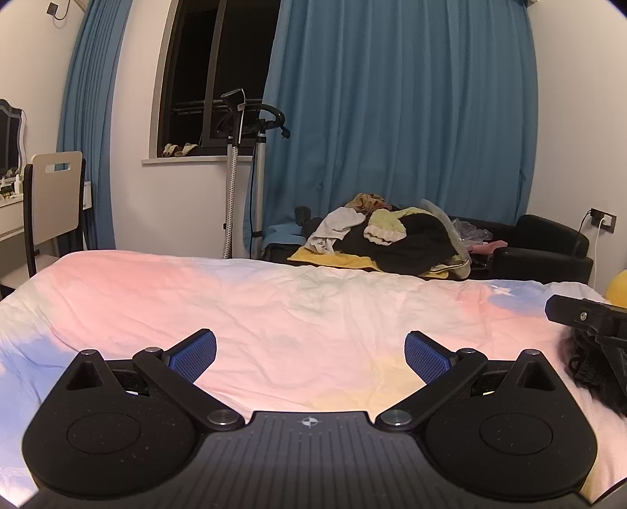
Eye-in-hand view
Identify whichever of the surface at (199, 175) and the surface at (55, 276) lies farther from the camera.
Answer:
surface at (199, 175)
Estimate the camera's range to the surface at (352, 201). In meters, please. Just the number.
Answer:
1.46
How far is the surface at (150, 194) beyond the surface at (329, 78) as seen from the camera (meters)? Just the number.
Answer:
0.22
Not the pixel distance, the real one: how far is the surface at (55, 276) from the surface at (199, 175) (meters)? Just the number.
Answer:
1.24
